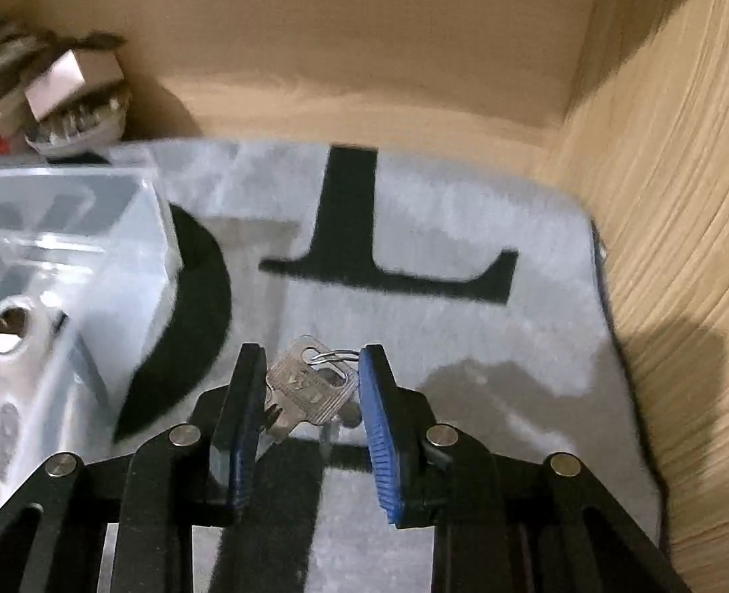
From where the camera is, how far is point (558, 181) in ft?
1.144

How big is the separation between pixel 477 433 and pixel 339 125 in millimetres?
294

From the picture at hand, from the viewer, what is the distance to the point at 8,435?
0.449ft

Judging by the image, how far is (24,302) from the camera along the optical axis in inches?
6.59

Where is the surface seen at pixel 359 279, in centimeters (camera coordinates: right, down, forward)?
(-0.3, -1.1, 26.0)

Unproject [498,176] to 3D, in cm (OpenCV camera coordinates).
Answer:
(11.4, -9.6, 31.9)

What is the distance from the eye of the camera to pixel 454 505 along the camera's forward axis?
0.063 m

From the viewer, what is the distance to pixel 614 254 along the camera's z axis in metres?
0.260

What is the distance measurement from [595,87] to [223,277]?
0.327 m

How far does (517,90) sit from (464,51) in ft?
0.202

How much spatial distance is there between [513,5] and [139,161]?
1.141 feet

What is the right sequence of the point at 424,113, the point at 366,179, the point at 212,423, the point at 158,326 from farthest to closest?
the point at 424,113, the point at 366,179, the point at 158,326, the point at 212,423

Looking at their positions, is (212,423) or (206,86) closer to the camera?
(212,423)

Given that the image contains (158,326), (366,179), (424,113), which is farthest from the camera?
(424,113)

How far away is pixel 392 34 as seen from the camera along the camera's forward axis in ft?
0.965

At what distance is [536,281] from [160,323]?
247 mm

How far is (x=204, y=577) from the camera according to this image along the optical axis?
0.141 meters

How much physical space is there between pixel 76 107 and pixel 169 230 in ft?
0.633

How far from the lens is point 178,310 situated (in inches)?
8.97

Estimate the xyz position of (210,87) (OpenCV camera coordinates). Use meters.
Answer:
(-0.141, -0.197, 0.331)

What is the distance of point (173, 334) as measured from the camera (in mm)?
217

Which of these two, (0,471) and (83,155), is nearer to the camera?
(0,471)

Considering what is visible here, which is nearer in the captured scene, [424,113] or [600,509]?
[600,509]
